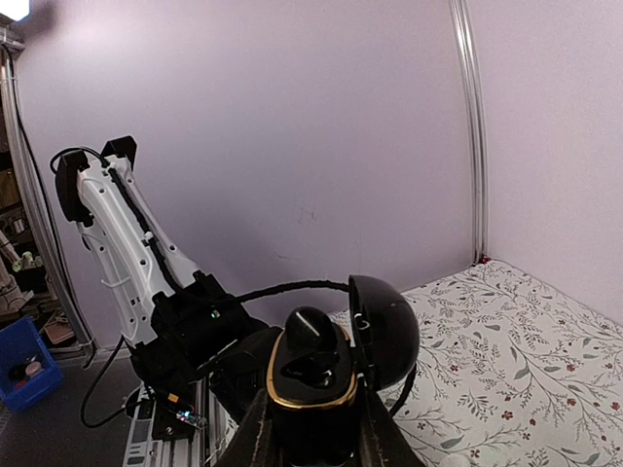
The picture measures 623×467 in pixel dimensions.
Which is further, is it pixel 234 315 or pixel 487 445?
pixel 487 445

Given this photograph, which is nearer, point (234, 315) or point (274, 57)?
point (234, 315)

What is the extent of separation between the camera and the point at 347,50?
619 mm

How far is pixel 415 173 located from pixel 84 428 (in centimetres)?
86.2

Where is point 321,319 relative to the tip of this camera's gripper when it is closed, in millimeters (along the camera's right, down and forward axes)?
(1, -25, 6)

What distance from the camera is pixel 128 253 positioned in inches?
11.23

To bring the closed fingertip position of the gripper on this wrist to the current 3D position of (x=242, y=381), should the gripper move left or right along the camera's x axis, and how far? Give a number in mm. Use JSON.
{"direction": "left", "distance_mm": 56}

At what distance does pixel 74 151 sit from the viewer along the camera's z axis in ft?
0.97

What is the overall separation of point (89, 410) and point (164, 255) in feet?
1.46

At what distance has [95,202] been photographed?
300 mm

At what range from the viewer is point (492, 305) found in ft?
1.98

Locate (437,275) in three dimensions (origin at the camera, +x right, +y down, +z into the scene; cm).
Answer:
(33.2, 11.7, 83.7)

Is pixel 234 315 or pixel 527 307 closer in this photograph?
pixel 234 315

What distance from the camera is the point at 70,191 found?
311mm

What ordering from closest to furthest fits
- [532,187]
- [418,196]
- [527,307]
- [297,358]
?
[297,358], [527,307], [532,187], [418,196]

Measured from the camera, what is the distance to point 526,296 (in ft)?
1.97

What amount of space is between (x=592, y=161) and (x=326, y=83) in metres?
0.54

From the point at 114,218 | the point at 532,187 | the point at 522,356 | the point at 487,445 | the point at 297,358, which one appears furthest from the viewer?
the point at 532,187

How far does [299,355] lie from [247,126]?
1.951 ft

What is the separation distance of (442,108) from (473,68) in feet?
0.46

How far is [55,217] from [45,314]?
23.98 inches

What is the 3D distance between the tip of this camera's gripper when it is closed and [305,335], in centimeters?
2.3

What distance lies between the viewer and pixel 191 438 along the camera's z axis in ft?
1.34

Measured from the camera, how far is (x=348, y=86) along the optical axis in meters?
0.64

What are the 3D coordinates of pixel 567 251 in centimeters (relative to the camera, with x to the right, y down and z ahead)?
(52.7, 4.1, 54.9)

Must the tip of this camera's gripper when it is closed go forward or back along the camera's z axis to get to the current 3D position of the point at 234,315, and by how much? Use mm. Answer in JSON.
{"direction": "forward", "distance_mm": 209}

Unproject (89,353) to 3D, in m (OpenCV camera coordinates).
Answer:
(-0.527, 0.288, 0.625)
